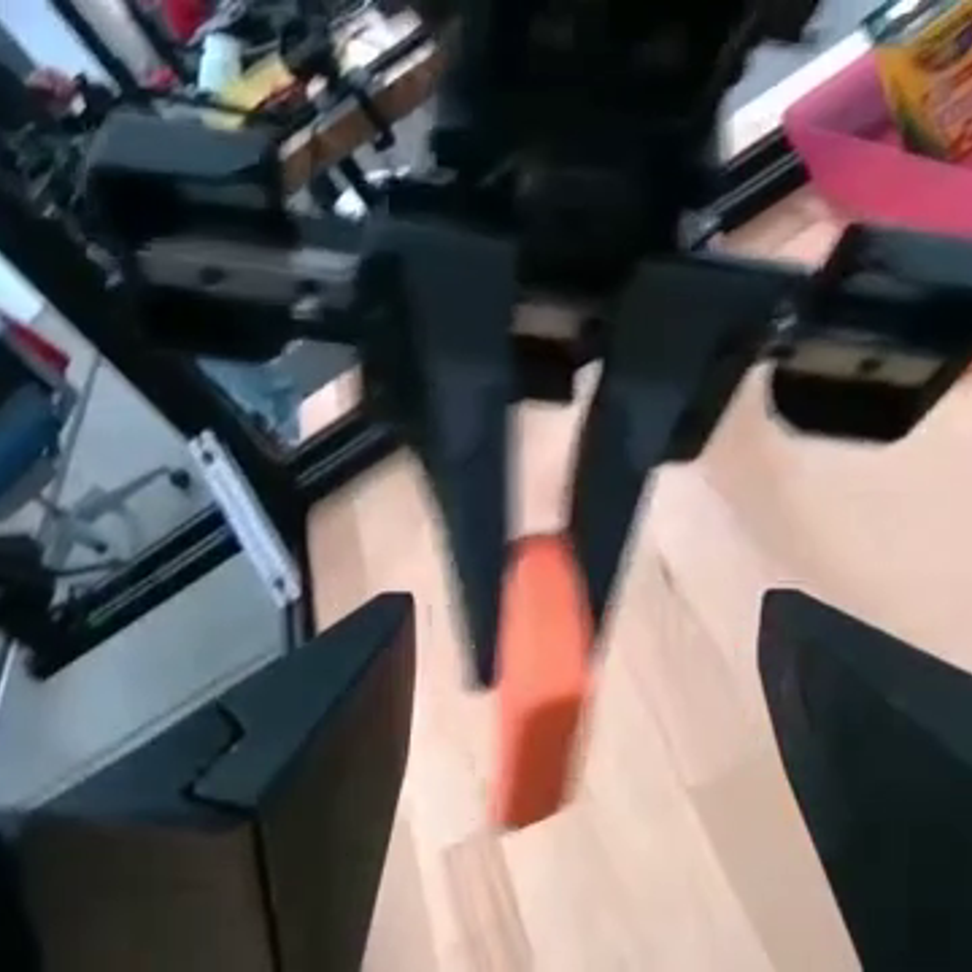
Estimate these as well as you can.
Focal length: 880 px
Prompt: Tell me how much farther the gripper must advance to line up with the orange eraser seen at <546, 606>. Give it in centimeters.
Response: Estimated 2.3 centimeters.

